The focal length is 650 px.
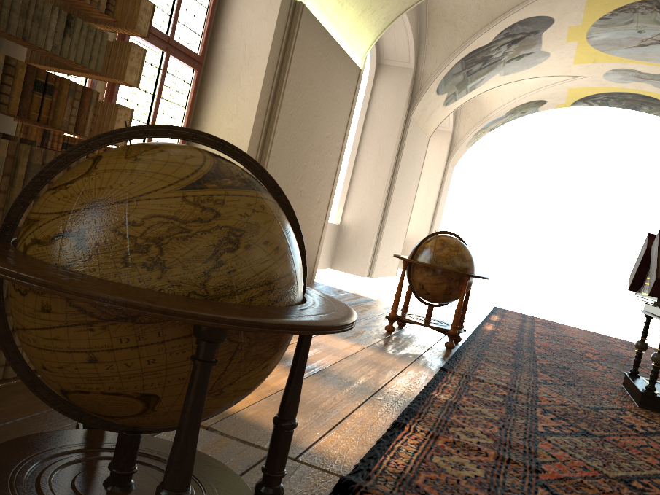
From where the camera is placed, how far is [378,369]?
19.6 feet

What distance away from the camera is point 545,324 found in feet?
48.2

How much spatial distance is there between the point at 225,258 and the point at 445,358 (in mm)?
5986

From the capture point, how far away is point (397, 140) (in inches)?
628

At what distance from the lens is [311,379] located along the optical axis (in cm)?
503

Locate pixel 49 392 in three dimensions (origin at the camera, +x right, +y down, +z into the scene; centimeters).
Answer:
(-87, 45, 198)

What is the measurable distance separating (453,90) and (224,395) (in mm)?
16867

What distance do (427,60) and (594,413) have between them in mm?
11369

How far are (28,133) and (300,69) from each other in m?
4.70

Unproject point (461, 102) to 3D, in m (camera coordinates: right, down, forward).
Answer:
(3.85, -4.26, 19.06)

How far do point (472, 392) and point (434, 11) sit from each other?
11.3 meters

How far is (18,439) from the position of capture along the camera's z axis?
7.53 feet

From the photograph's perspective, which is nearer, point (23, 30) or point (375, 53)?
point (23, 30)

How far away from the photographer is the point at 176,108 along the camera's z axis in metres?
8.24

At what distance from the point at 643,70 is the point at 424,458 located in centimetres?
1854

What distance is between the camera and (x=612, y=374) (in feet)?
29.8

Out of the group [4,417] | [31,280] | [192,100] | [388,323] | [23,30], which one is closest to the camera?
[31,280]

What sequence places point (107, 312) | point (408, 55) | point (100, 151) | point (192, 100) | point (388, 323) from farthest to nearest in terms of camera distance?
point (408, 55) → point (388, 323) → point (192, 100) → point (100, 151) → point (107, 312)

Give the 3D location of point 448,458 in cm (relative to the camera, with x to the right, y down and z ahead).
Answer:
(71, 126, 385)

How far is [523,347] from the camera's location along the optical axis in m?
9.74

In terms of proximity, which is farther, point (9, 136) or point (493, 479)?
point (9, 136)

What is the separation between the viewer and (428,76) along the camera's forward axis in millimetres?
15846
